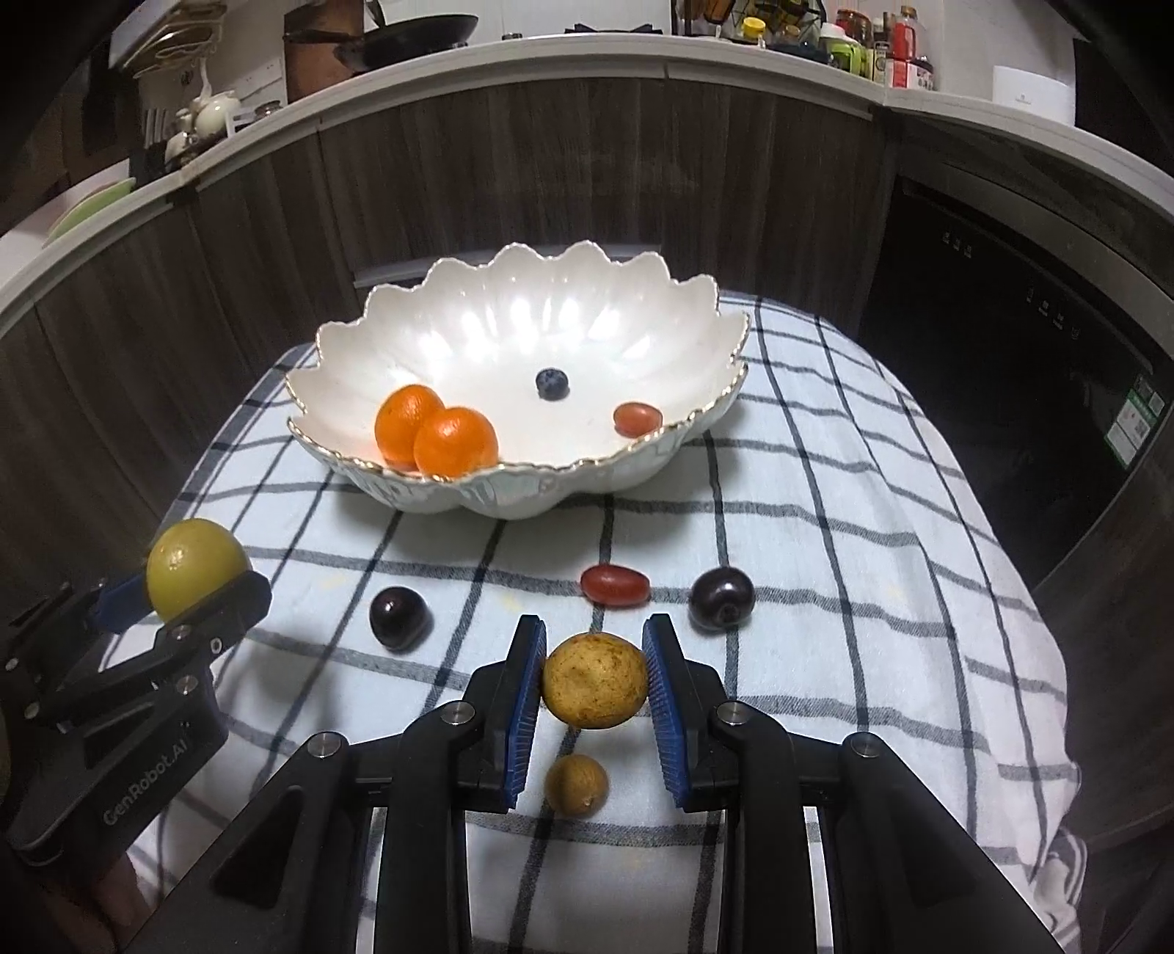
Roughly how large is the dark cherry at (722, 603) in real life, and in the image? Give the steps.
True span ≈ 2.6 cm
Edge pixels: (722, 567), (722, 630)
Span in pixels = 630 - 567 = 63 px
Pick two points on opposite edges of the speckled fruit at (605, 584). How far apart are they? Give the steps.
True span ≈ 3.1 cm
Edge pixels: (579, 582), (649, 589)
Span in pixels = √((649 - 579)² + (589 - 582)²) = 70 px
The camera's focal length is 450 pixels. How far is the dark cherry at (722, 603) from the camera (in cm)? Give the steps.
Depth = focal length · true span / span in pixels = 450 · 2.6 / 63 = 18.6 cm
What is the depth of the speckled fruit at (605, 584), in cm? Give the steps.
Depth = focal length · true span / span in pixels = 450 · 3.1 / 70 = 19.9 cm
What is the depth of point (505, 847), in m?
0.128
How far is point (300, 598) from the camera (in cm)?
20.0
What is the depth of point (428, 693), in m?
0.171
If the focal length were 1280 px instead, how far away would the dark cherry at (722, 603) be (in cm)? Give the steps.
Depth = focal length · true span / span in pixels = 1280 · 2.6 / 63 = 52.8 cm
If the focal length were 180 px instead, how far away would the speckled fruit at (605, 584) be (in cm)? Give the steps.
Depth = focal length · true span / span in pixels = 180 · 3.1 / 70 = 8.0 cm
